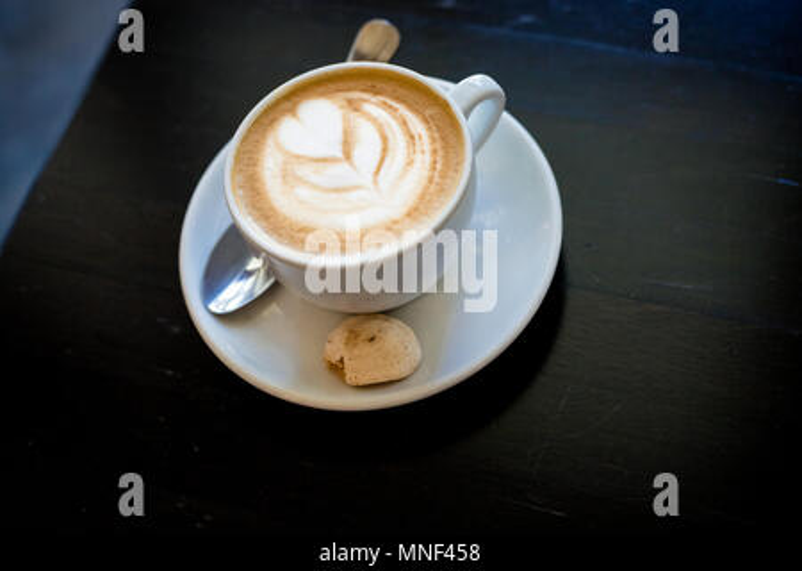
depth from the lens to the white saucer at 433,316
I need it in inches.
17.7 inches.
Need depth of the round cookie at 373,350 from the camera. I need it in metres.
0.429 metres.
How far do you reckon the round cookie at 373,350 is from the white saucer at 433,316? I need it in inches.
1.4 inches.
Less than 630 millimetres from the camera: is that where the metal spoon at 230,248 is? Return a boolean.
True
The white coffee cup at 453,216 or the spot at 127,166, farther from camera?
The spot at 127,166.
